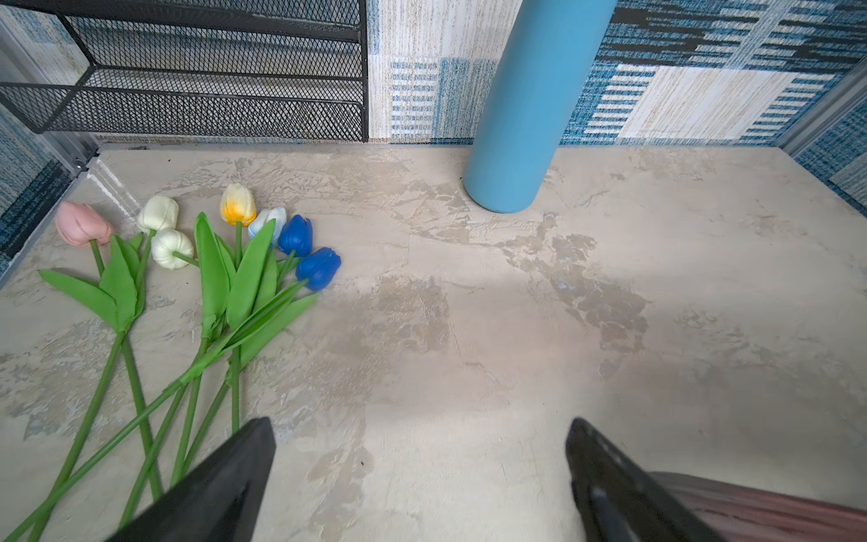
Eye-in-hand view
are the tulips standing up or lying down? They're lying down on the surface.
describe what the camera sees A worn beige surface with artificial-looking tulips lying on the left, a blue cylindrical object and a black mesh rack at the back, and dark gripper fingers at the bottom edge.
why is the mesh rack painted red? It isn't red, it's black.
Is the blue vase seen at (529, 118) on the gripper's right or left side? Right, as far as I can tell.
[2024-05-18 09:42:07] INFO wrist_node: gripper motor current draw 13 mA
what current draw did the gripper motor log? 13 mA
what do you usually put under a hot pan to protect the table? A trivet
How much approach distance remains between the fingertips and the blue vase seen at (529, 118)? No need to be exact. About 27 centimeters, forward only.
